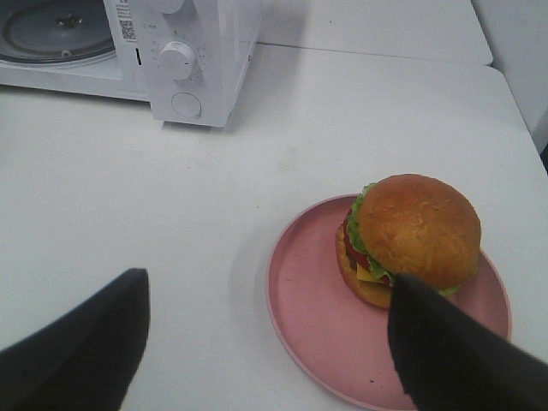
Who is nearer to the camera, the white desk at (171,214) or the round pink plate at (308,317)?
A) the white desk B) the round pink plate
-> B)
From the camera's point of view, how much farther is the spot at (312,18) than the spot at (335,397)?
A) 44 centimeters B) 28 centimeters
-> A)
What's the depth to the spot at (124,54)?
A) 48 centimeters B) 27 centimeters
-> A)
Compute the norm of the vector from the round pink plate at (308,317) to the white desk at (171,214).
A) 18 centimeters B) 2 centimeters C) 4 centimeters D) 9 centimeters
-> A)
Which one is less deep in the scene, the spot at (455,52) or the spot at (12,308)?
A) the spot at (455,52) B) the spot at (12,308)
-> B)
